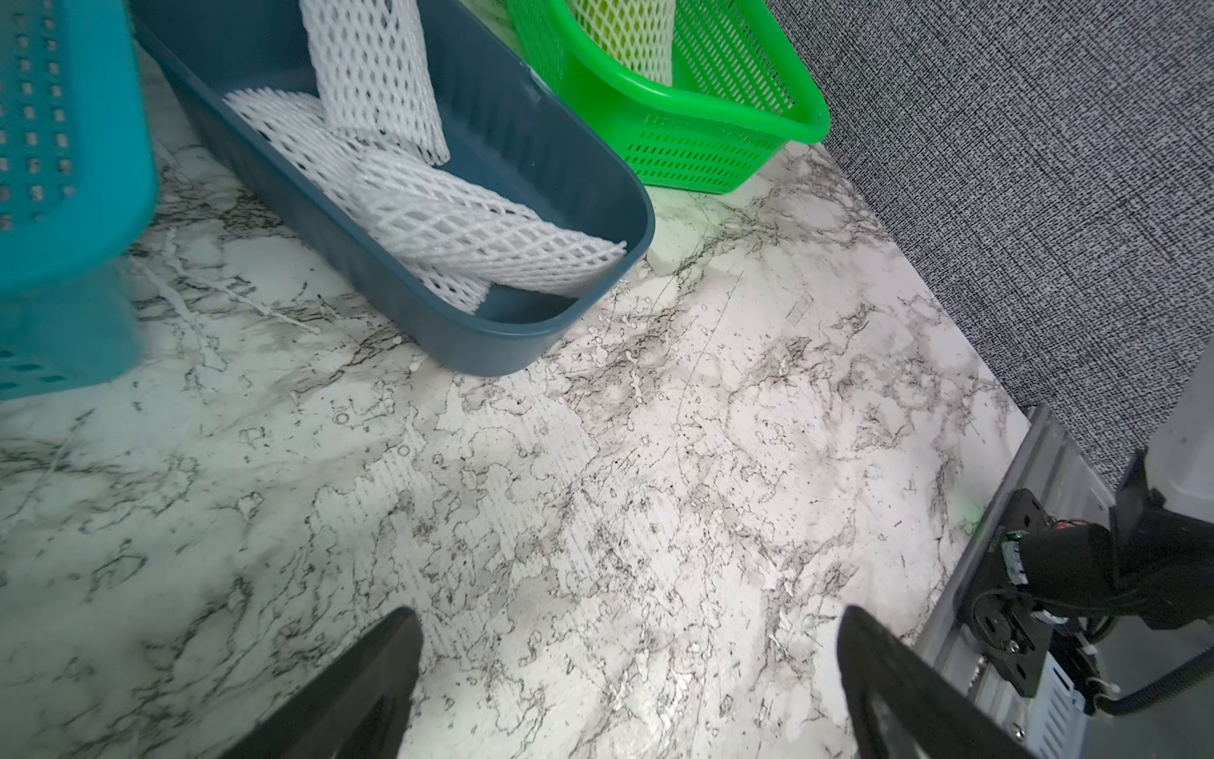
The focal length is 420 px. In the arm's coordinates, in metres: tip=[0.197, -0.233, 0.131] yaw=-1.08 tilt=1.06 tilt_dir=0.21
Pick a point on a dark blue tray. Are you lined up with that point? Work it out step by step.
Dark blue tray: at (525, 148)
Going straight down, the gripper lands at: (502, 638)
Gap right in the image ≈ -0.030 m, ignoring height (the point only appears right of the landing spot because of the viewpoint)
Gap up in the image ≈ 0.261 m
Image right, in the arm's axes = (cos(yaw), sin(yaw)) = (cos(-1.08), sin(-1.08)) = (0.471, -0.882)
Image up, in the arm's axes = (-sin(yaw), cos(yaw)) = (0.882, 0.471)
Move = gap right * image right + gap up * image up = -0.030 * (0.471, -0.882) + 0.261 * (0.882, 0.471) = (0.216, 0.149) m
Goal = tip + move = (0.197, -0.233) + (0.216, 0.149) = (0.413, -0.084) m
Length of the move = sqrt(0.216^2 + 0.149^2) = 0.262 m
Lined up (within 0.02 m)? 0.262 >= 0.02, so no
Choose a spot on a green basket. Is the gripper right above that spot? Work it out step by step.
Green basket: at (697, 133)
Going straight down, the gripper lands at: (502, 638)
Gap right in the image ≈ 0.085 m
Gap up in the image ≈ 0.305 m
Image right, in the arm's axes = (cos(yaw), sin(yaw)) = (cos(-1.08), sin(-1.08)) = (0.471, -0.882)
Image up, in the arm's axes = (-sin(yaw), cos(yaw)) = (0.882, 0.471)
Move = gap right * image right + gap up * image up = 0.085 * (0.471, -0.882) + 0.305 * (0.882, 0.471) = (0.309, 0.069) m
Goal = tip + move = (0.197, -0.233) + (0.309, 0.069) = (0.506, -0.164) m
Length of the move = sqrt(0.309^2 + 0.069^2) = 0.317 m
Lined up (within 0.02 m)? 0.317 >= 0.02, so no
